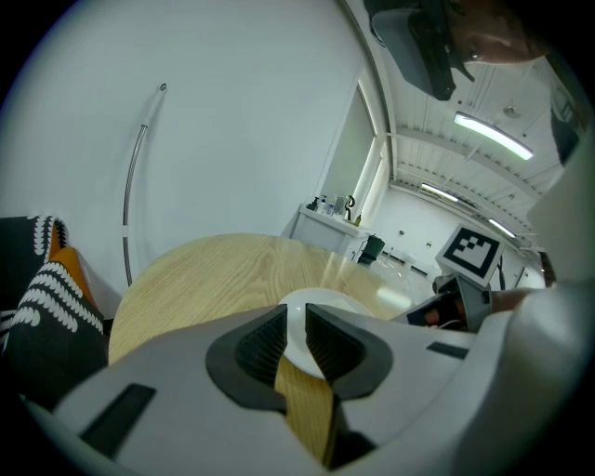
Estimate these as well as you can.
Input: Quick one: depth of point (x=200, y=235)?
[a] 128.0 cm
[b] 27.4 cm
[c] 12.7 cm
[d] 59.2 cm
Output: d
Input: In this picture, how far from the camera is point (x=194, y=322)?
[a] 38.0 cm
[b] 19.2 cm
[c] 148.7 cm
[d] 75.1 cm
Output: b
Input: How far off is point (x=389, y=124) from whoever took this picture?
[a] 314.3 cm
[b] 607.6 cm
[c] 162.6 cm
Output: c
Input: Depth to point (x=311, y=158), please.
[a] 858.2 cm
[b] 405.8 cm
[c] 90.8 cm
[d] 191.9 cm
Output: c
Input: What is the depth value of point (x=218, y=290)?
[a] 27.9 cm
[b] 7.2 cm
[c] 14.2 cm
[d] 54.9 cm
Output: a
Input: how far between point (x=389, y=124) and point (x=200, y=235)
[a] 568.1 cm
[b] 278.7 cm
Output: b
